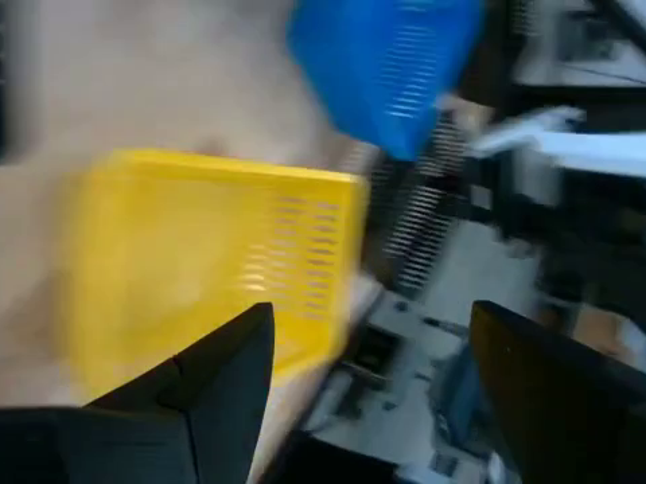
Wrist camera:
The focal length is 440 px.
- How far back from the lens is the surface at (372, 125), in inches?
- about 11.5 inches
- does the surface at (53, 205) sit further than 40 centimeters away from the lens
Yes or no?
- no
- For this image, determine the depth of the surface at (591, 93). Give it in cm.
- about 55.7 centimeters
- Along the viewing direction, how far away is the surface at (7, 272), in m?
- about 0.173 meters
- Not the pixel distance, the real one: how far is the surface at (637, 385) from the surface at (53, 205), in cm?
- about 20.0 centimeters
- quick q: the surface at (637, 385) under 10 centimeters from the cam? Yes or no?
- yes
